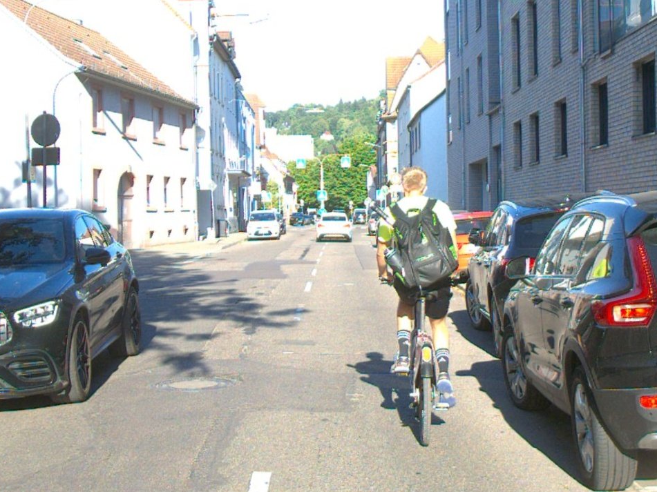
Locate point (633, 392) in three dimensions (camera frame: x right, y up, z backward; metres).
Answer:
(1.59, -0.73, -5.87)

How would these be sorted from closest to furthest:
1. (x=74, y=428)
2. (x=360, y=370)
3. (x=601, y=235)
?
1. (x=601, y=235)
2. (x=74, y=428)
3. (x=360, y=370)

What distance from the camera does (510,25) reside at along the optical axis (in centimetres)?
3245

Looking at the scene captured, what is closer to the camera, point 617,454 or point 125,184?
point 617,454

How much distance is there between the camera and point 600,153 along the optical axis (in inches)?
873

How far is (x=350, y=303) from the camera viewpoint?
1843cm

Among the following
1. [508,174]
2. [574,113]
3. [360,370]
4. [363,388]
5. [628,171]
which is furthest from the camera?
[508,174]

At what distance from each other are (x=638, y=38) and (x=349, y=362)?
10329mm

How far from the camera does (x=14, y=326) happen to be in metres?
9.11

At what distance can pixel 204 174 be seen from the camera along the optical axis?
59802mm

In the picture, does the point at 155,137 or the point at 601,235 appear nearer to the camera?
the point at 601,235

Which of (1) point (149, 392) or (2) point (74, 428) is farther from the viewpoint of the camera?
(1) point (149, 392)

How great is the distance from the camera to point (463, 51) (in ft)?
144

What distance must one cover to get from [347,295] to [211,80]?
4811cm

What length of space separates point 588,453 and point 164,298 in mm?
14409

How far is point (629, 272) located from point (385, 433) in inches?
102

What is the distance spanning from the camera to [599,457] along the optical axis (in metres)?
6.58

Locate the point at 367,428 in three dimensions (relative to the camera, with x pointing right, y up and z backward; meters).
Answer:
(0.28, -1.27, -8.20)

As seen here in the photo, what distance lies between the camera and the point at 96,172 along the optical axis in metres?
44.4

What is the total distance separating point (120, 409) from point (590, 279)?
4.05m

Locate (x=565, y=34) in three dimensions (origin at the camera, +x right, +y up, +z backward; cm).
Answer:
(534, 457, -2512)

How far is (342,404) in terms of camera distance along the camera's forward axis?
912 cm

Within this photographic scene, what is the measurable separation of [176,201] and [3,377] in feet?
150
